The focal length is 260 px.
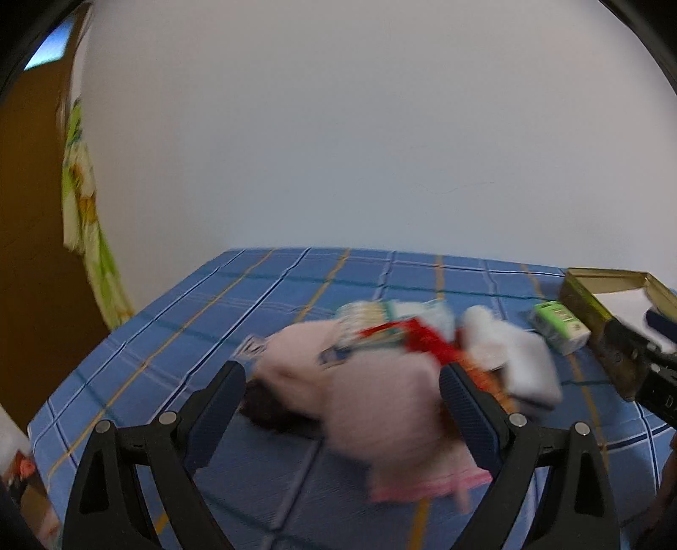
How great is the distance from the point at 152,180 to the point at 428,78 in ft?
2.18

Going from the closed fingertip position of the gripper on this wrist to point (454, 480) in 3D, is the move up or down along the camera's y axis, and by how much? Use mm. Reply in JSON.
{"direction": "down", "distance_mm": 72}

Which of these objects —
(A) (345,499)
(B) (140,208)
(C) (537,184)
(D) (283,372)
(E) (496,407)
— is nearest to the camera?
(E) (496,407)

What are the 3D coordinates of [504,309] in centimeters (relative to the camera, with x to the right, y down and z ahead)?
(20.8, 2.6, 28.0)

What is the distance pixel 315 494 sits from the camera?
5.15 inches

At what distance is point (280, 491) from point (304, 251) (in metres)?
0.40

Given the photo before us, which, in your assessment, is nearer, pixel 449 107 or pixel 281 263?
pixel 449 107

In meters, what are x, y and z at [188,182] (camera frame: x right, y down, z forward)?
(-0.346, -0.243, 0.491)

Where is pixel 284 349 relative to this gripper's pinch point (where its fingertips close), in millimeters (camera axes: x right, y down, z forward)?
(-41, 12, 60)

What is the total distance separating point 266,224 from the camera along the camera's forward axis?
1.633ft

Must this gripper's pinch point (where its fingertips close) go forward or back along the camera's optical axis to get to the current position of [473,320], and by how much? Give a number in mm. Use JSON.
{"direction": "forward", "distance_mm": 80}

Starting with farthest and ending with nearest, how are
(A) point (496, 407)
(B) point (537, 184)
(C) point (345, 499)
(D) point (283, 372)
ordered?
(B) point (537, 184), (D) point (283, 372), (C) point (345, 499), (A) point (496, 407)

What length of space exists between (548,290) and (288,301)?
385 mm

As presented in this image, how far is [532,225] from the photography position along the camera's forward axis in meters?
0.35

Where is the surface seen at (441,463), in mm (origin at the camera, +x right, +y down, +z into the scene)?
(55, 93, 108)

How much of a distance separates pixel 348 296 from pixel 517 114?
0.40 meters

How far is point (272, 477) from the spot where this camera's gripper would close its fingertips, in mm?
108

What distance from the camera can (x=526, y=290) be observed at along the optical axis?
12.11 inches

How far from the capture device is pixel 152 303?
15.29 inches

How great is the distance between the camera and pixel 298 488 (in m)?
0.14

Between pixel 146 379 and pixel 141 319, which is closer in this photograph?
pixel 146 379

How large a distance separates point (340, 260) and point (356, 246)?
0.06 m

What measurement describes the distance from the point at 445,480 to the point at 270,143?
0.52 meters

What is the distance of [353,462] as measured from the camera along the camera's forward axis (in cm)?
15.1

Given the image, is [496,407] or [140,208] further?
[140,208]

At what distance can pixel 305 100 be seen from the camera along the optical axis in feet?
1.18

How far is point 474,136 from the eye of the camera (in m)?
0.32
